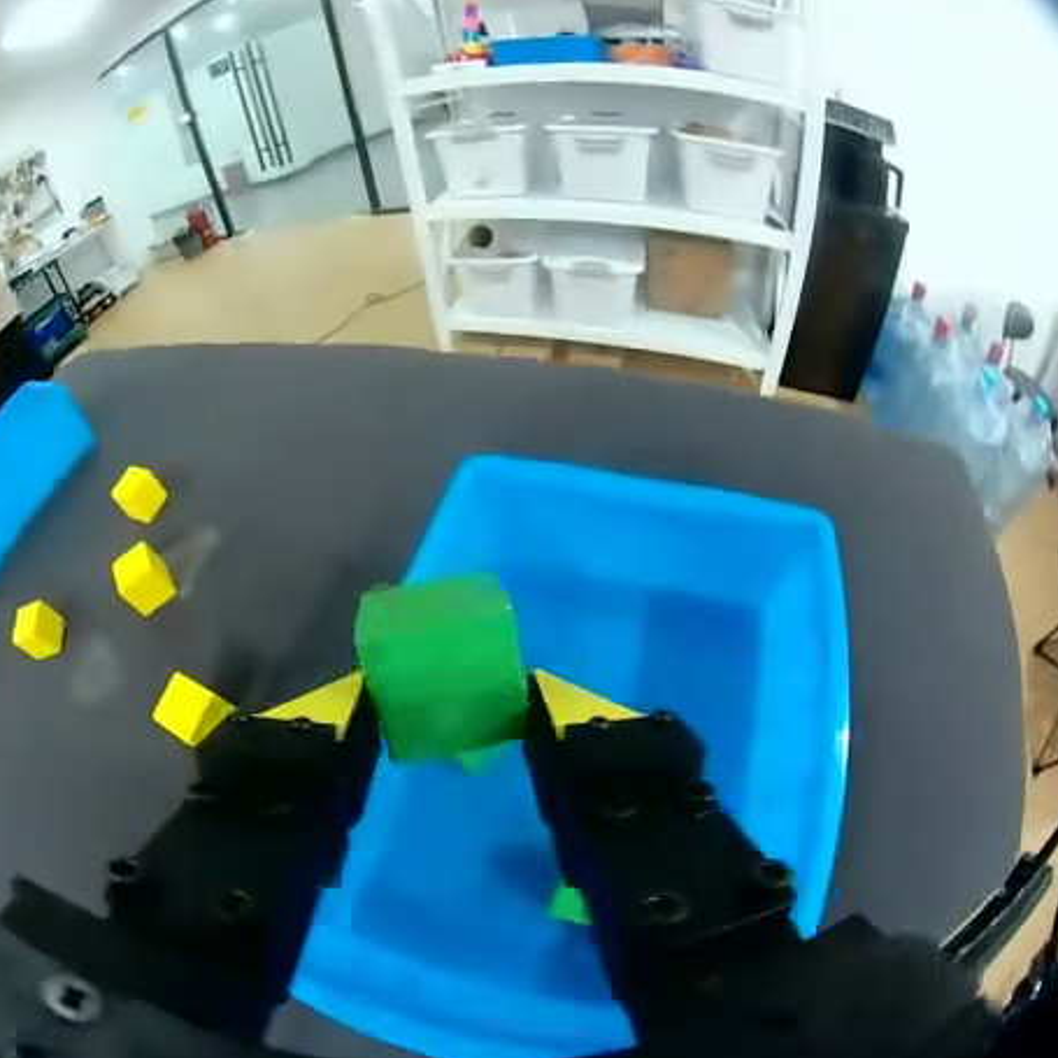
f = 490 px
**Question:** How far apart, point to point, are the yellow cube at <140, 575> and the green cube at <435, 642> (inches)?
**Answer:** 9.7

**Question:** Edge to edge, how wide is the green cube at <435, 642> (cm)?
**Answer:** 3.8

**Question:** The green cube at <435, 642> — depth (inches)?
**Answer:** 4.4

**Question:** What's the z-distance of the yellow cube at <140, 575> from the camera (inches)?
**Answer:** 10.1

